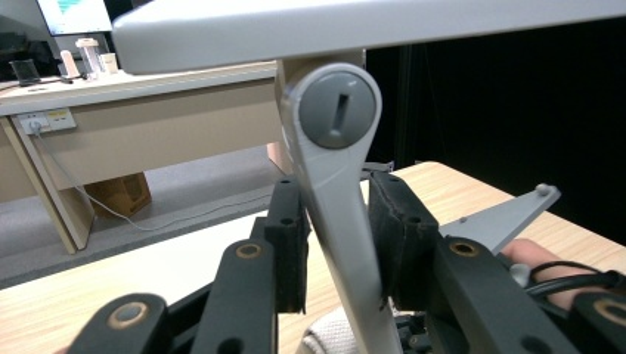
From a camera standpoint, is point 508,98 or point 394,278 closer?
point 394,278

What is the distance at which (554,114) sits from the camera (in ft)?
3.419

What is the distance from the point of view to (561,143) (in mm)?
1042

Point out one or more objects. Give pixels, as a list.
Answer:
- grey hinge cap (340,111)

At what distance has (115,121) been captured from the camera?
139.2 centimetres

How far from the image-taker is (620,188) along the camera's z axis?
93.1 cm

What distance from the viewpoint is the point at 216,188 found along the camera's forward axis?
6.716 feet

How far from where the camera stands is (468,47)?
1.251 meters

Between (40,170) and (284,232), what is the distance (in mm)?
1683

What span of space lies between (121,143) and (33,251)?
0.734m

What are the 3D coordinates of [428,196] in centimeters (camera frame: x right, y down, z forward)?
(20.7, 3.5, 56.8)

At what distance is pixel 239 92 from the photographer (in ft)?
5.168

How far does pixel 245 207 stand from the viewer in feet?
5.963

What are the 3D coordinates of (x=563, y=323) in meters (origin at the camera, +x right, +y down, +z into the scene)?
(0.047, 0.027, 0.059)

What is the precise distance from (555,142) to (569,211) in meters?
0.239

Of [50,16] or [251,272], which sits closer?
[251,272]

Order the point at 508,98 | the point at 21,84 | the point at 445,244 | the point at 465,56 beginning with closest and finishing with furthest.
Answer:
1. the point at 445,244
2. the point at 508,98
3. the point at 465,56
4. the point at 21,84

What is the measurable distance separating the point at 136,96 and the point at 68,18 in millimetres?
2342
